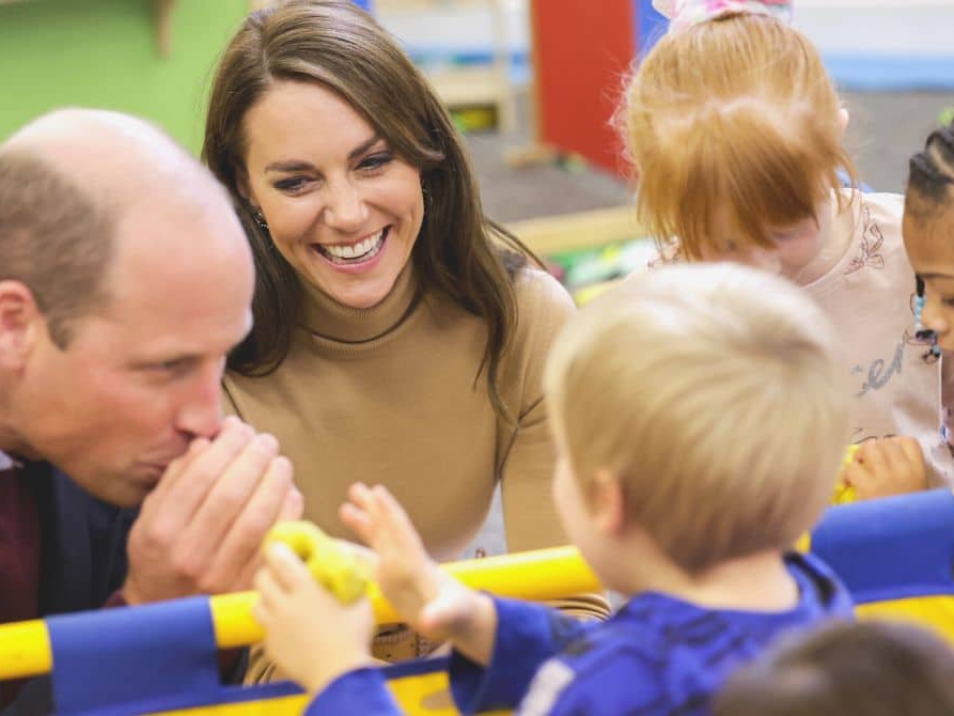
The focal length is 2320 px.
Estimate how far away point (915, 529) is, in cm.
133.1
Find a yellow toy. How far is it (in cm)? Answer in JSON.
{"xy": [325, 559], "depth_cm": 117.0}
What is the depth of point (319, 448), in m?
1.72
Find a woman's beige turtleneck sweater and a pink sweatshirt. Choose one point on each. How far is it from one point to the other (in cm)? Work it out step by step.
Woman's beige turtleneck sweater: at (417, 413), depth ≈ 172.6 cm
Pink sweatshirt: at (894, 348), depth ≈ 168.0 cm
Difference across the image ≈ 35.0 cm
Depth difference = 172.6 - 168.0 = 4.6 cm
Total distance = √(difference across the image² + depth difference²) = √(35.0² + 4.6²) = 35.3 cm
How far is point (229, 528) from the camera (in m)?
1.35
